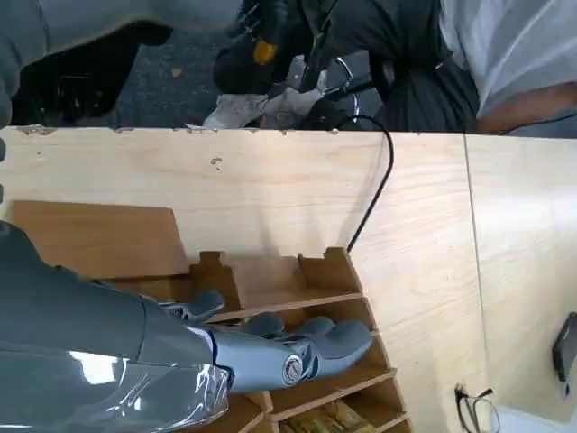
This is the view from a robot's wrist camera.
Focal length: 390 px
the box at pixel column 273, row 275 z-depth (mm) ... 273
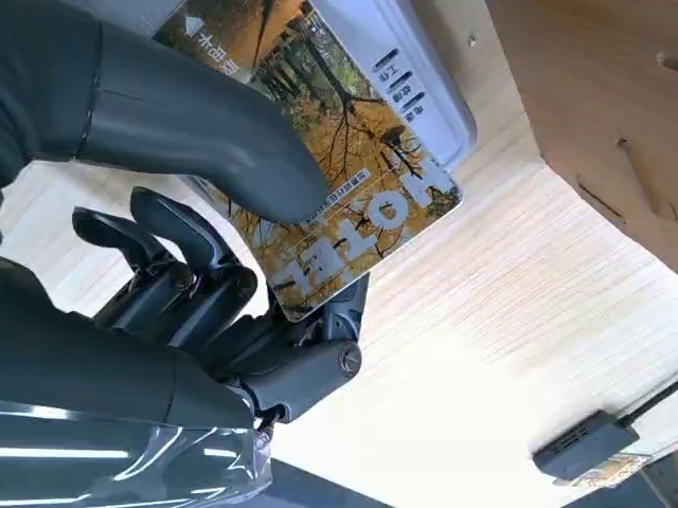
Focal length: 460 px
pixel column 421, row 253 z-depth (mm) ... 217
